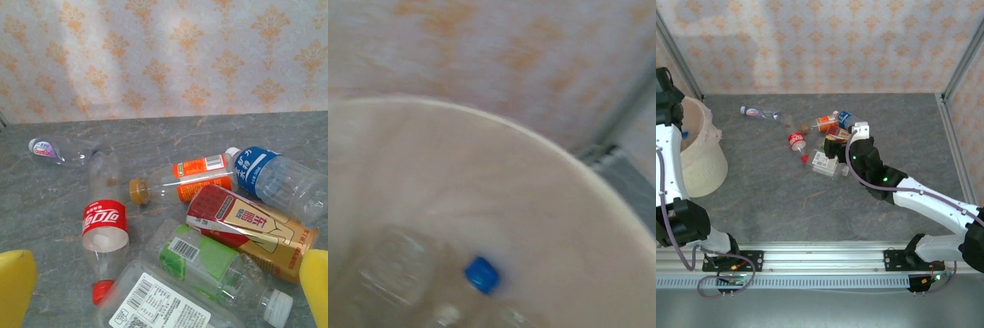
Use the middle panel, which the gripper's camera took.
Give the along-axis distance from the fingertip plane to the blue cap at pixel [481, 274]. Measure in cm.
14.0 cm
